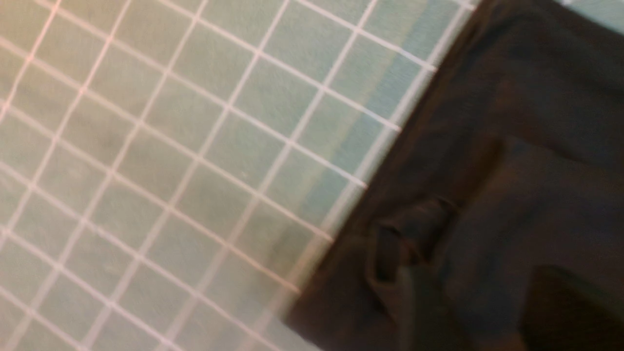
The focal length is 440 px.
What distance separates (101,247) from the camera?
0.298m

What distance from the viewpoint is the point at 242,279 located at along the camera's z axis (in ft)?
0.924

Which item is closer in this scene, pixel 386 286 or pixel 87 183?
pixel 386 286

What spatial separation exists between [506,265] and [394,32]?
0.149m

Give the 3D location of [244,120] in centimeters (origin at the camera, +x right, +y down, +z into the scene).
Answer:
(-4.8, -3.9, 27.7)

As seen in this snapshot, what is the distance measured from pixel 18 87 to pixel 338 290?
258 millimetres

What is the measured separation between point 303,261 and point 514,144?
0.456ft

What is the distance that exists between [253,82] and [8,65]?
0.586ft

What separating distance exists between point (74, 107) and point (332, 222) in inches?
7.47

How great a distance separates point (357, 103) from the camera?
0.866 feet

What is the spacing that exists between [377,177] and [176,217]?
0.133m

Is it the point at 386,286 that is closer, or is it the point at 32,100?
the point at 386,286

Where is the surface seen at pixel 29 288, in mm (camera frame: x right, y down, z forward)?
(-203, 74, 310)

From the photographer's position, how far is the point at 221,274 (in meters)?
0.284

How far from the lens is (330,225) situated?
0.269m

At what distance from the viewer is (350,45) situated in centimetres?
26.3

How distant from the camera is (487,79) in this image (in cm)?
24.3

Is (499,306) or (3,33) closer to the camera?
(499,306)

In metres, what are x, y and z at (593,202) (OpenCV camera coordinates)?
(0.147, 0.010, 0.240)

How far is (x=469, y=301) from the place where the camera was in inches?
10.14

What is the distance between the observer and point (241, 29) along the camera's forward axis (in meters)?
0.275
